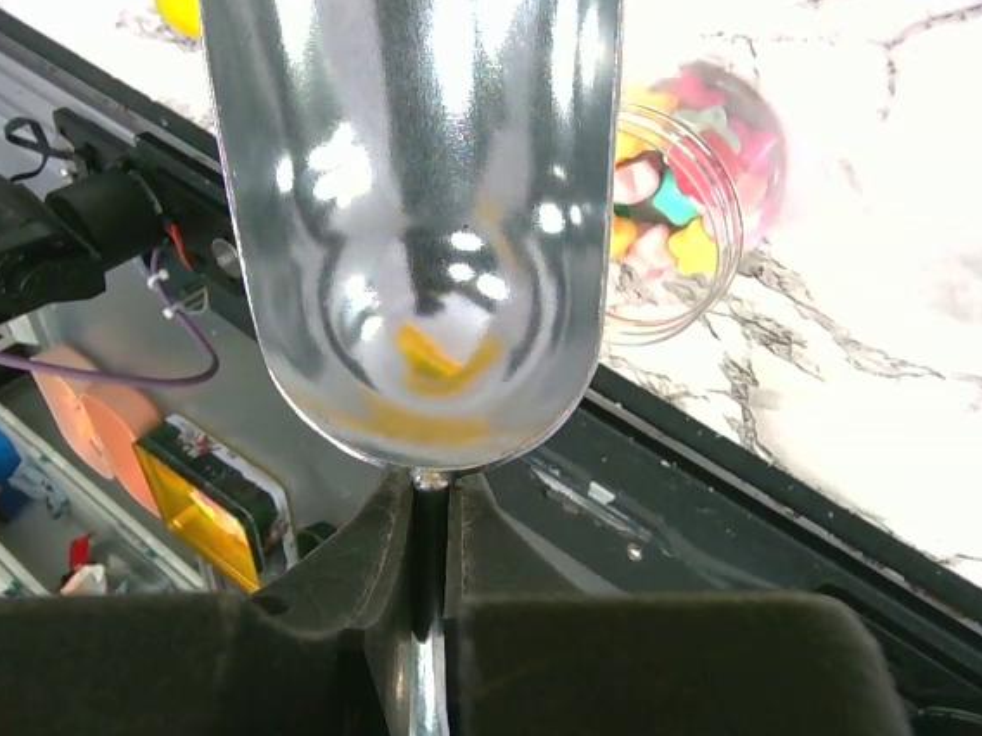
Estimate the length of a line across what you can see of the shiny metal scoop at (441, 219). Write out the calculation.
True size ≈ 6.3 cm
Edges: (235, 219), (607, 219)
Size in pixels = 607 − 235 = 372 px
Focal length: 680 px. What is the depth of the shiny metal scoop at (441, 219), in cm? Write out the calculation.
Depth = focal length × true size ÷ size in pixels = 680 × 6.3 ÷ 372 = 11.5 cm
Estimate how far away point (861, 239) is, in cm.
23.8
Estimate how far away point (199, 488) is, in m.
0.661
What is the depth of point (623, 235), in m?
0.268
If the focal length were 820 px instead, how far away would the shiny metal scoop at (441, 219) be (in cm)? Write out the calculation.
Depth = focal length × true size ÷ size in pixels = 820 × 6.3 ÷ 372 = 13.9 cm
